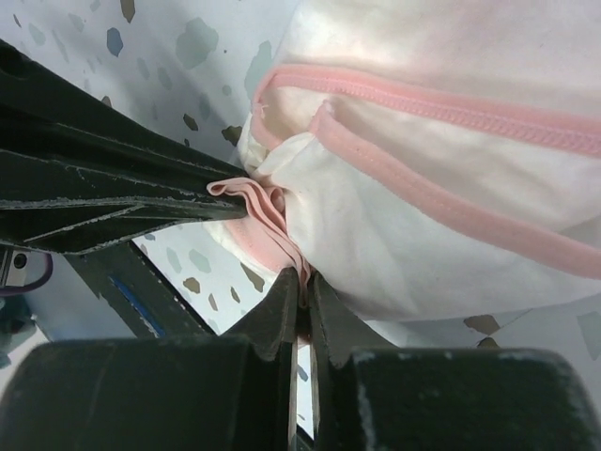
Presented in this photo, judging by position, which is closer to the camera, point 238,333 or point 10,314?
point 238,333

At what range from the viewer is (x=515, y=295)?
89 millimetres

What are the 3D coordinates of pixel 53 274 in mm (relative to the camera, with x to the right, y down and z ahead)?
(-312, 53, 448)

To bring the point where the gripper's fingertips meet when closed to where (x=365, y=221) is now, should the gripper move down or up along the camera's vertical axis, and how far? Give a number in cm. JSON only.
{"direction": "up", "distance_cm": 2.1}

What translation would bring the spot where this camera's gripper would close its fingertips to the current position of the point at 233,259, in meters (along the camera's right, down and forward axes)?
(-0.038, -0.003, 0.045)

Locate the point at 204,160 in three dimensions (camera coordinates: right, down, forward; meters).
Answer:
(-0.037, -0.025, 0.132)

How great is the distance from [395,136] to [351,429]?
78mm

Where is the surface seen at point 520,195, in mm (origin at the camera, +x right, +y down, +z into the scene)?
(49, -8, 85)

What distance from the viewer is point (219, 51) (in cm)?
14.0

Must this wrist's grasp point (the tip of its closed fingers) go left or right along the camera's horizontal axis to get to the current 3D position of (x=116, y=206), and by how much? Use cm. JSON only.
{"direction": "left", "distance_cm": 6.6}

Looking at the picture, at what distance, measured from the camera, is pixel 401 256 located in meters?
0.100

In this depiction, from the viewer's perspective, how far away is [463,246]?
3.40 inches

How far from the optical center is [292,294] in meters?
0.113

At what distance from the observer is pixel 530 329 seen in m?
0.110

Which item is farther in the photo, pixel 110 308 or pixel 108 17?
pixel 110 308

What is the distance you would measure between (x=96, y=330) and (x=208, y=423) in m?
0.476

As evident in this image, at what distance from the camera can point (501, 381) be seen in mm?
32

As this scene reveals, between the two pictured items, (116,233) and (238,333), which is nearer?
(238,333)

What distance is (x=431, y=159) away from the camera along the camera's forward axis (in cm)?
9.3

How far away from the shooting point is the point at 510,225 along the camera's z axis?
0.079m

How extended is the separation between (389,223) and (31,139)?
10.5 centimetres

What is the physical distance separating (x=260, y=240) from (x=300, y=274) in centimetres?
2.4

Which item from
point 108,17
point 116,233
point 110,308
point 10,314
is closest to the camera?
point 116,233

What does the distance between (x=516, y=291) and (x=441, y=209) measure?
2.8 centimetres

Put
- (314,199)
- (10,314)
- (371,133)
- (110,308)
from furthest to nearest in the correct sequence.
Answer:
(10,314) > (110,308) > (314,199) > (371,133)

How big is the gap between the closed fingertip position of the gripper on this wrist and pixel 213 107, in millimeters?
80

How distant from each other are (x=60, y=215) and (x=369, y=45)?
118 millimetres
